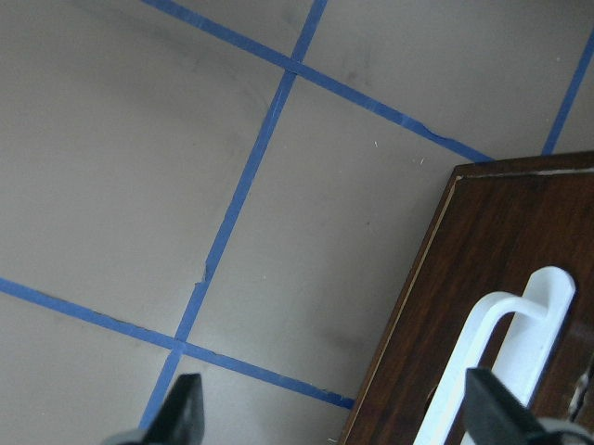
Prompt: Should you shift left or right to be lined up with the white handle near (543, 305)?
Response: Right.

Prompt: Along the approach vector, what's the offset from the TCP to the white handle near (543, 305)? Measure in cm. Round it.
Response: About 5 centimetres.

